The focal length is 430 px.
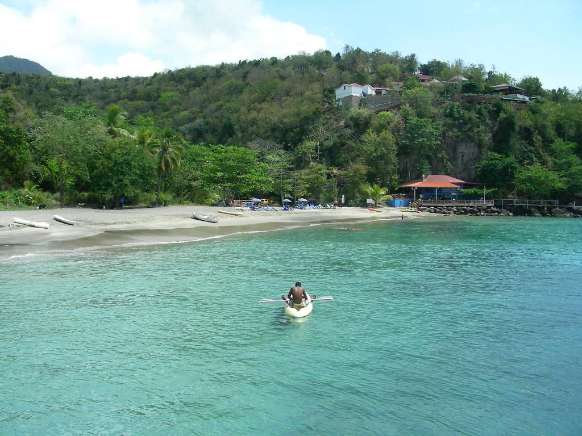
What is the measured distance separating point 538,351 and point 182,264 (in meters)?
16.3

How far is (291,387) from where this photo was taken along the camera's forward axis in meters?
9.00

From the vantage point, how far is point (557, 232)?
135 ft

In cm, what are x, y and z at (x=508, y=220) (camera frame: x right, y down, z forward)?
(2813, 33, 5538)

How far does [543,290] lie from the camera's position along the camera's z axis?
17.6m

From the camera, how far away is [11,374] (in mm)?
9398

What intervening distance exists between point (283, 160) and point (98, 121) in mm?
29255

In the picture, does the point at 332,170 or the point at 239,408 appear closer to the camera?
the point at 239,408

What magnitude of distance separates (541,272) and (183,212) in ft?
101

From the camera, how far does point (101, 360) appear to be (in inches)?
403

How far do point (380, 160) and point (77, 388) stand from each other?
64.7 metres

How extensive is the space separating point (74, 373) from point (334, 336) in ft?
21.5

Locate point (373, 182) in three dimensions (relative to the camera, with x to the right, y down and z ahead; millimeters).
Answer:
(13406, -5759, 69562)

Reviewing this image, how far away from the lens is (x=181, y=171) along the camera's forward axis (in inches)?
2040

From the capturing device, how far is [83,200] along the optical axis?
43.2m

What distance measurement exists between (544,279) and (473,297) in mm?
5618

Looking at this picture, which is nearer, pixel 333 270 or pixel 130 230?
pixel 333 270

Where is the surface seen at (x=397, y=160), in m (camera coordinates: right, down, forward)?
(17.94, -9.62, 72.25)

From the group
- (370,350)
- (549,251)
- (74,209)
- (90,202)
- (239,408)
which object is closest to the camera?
(239,408)

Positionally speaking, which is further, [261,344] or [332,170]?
[332,170]

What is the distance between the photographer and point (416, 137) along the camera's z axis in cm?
7244

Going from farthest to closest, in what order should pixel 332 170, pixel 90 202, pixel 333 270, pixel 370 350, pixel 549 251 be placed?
pixel 332 170, pixel 90 202, pixel 549 251, pixel 333 270, pixel 370 350

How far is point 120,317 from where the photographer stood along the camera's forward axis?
44.1 feet
